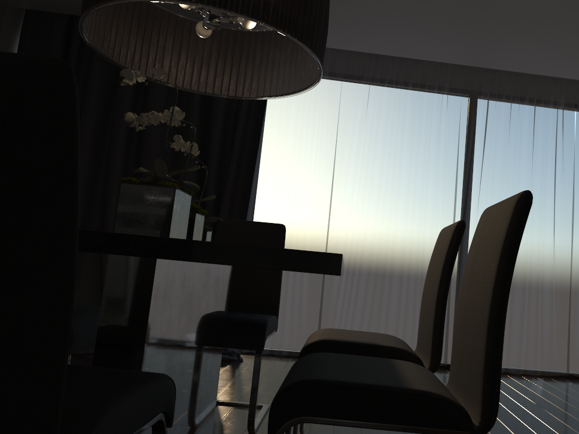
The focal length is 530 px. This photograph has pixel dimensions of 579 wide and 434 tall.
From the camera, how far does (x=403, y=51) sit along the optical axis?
4041 mm

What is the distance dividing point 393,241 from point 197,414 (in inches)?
116

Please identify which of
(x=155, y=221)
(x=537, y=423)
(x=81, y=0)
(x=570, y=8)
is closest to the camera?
(x=155, y=221)

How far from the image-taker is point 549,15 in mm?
3205

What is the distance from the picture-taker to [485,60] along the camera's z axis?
399 centimetres

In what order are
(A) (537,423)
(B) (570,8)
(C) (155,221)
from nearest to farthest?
(C) (155,221) → (A) (537,423) → (B) (570,8)

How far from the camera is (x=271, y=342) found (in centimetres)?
443

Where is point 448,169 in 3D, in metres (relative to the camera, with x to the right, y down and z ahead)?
(1.42, -0.42, 4.56)

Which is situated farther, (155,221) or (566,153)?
(566,153)

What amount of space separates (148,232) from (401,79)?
145 inches

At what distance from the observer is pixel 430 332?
1.87m

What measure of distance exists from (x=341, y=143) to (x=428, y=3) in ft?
5.02

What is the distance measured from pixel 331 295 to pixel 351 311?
0.70ft

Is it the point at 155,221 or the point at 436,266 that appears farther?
the point at 436,266

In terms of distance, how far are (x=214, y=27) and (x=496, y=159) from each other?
3.63 meters

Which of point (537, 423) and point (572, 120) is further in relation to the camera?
point (572, 120)

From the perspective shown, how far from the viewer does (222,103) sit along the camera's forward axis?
4.39 meters

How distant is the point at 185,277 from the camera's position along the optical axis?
1.60 metres

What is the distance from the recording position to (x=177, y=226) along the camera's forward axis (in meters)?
1.49

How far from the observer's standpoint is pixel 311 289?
4.46m

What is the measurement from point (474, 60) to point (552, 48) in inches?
23.8

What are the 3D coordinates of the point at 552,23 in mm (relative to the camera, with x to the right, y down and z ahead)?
(1741, -1288, 3291)

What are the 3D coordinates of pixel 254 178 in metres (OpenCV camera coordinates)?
(-0.29, -0.33, 4.52)
